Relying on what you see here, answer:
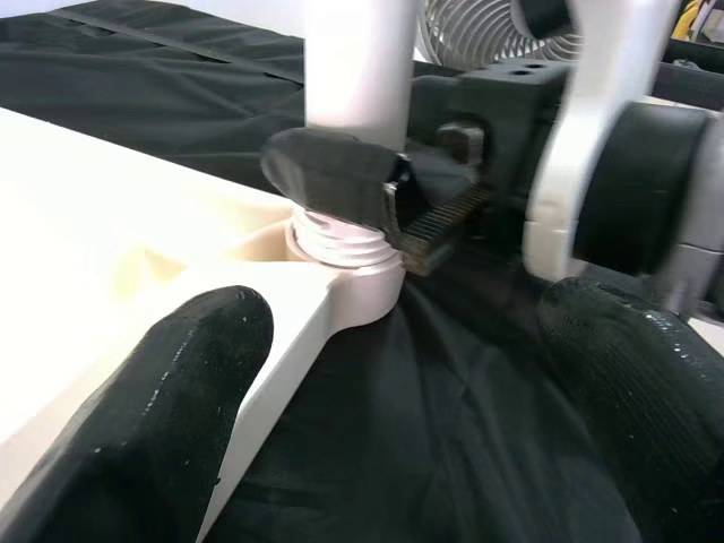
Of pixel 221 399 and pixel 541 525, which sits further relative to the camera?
pixel 541 525

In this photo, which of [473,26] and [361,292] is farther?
[473,26]

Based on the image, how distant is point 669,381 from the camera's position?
6.4cm

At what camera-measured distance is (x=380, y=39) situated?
132 mm

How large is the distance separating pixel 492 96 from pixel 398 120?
0.035 metres

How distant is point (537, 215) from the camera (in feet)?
0.353

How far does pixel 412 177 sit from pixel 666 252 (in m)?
0.063

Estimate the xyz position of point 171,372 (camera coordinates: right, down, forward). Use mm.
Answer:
(-27, 15, 64)

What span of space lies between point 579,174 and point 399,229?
0.044 m

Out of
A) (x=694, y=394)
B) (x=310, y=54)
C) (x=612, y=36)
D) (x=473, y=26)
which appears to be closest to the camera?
(x=694, y=394)

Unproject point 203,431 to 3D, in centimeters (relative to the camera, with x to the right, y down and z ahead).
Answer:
(-2.4, 2.4, 6.8)

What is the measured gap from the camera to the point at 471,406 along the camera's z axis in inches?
6.94

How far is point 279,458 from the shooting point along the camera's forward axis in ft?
0.495

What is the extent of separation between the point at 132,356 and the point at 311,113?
106 millimetres

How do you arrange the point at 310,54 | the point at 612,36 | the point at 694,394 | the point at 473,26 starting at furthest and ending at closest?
the point at 473,26
the point at 310,54
the point at 612,36
the point at 694,394

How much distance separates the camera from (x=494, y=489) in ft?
0.503

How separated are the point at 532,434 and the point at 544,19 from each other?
139 mm

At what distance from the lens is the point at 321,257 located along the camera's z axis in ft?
0.555

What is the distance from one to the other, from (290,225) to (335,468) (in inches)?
3.56

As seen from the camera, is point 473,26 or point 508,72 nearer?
point 508,72

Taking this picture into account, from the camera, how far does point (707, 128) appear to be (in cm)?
9.9

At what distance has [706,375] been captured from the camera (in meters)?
0.062

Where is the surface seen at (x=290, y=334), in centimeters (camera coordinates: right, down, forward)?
(-2.3, 2.0, 13.9)
